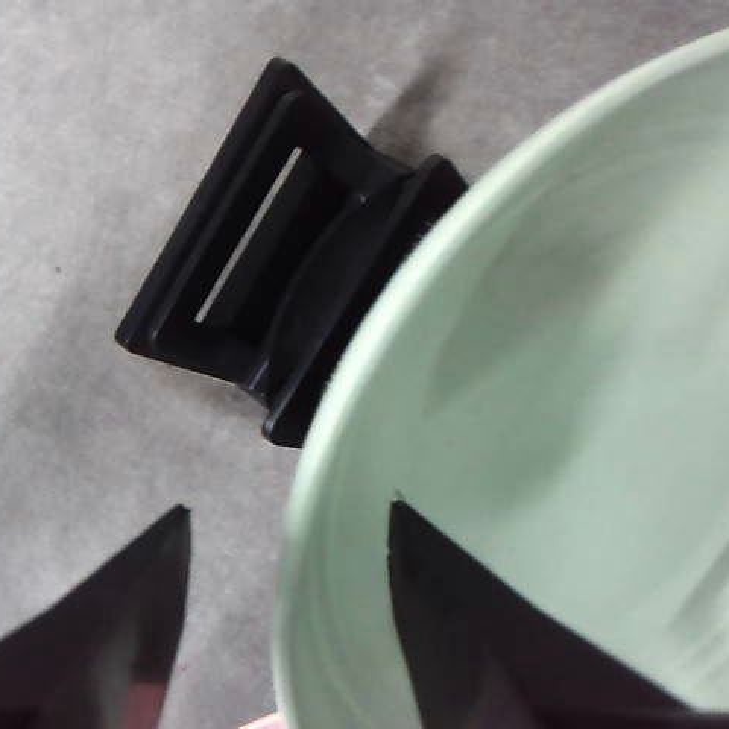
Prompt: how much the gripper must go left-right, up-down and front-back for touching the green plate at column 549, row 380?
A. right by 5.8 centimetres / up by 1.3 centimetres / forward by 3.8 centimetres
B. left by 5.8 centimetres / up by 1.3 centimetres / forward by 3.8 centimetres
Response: A

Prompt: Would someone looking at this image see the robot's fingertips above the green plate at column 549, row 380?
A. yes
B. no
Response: B

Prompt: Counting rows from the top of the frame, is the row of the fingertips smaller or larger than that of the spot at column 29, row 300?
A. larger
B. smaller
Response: A

